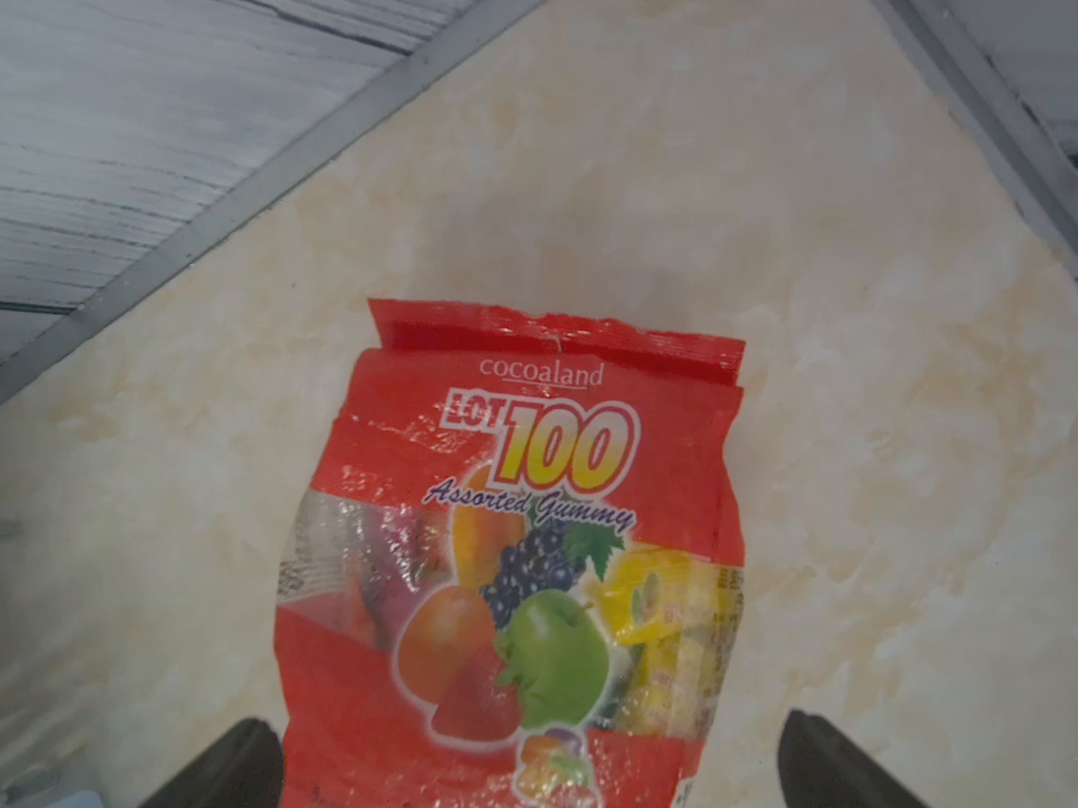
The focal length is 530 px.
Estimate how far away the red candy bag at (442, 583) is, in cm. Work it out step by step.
True span ~ 15.2 cm
Opposite edges: (281, 564), (738, 618)
Span in the image = sqrt((738 - 281)**2 + (618 - 564)**2) = 460 px
Depth = focal length * true span / span in the image = 530 * 15.2 / 460 = 17.5 cm
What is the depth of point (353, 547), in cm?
17.9
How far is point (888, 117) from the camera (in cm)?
20.8
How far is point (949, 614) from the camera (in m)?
0.187
